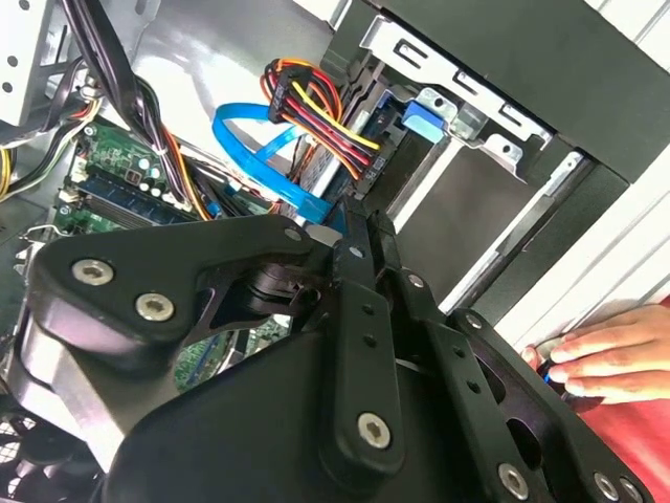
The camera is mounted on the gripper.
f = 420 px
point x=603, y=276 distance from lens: 0.404 metres
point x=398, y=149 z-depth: 0.177 metres
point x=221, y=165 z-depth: 0.274 metres
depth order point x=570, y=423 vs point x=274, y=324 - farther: point x=274, y=324
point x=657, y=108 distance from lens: 0.152 metres
